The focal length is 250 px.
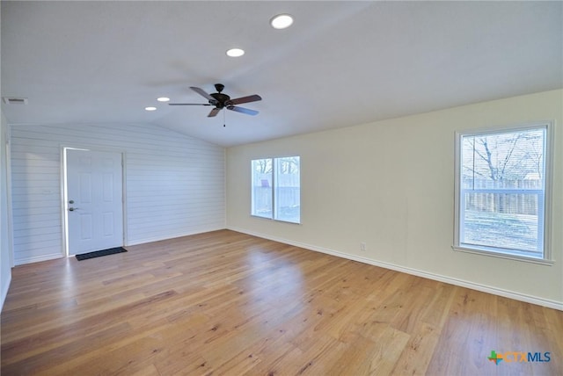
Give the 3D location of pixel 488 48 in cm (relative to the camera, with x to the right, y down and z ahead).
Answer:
(183, -123, 218)

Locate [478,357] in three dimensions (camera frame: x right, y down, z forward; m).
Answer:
(1.63, 1.40, 2.04)

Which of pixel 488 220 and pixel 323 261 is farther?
pixel 323 261

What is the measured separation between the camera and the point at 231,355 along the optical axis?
6.82 feet

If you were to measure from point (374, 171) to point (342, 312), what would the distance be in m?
2.37

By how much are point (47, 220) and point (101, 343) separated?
3600 millimetres

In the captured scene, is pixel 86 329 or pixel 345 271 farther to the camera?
pixel 345 271

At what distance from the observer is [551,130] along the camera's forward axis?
2.75 metres

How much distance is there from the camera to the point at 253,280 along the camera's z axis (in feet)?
11.8

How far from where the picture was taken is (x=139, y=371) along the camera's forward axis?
1902mm

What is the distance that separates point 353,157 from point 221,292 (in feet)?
10.1

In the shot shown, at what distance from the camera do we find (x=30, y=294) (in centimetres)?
316

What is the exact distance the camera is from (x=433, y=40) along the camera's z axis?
6.97ft

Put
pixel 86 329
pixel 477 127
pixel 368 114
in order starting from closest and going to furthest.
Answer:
1. pixel 86 329
2. pixel 477 127
3. pixel 368 114

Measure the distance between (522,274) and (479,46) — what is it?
2.68 metres

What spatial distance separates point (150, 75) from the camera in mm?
2725

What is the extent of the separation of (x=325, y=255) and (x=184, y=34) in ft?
13.5

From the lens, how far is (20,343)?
2.23m

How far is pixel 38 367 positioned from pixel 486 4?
432 centimetres

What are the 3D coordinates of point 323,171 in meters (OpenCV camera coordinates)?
(0.83, -0.32, 4.93)

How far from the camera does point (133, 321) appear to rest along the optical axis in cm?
258

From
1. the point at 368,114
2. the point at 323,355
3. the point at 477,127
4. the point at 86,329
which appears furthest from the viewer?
the point at 368,114
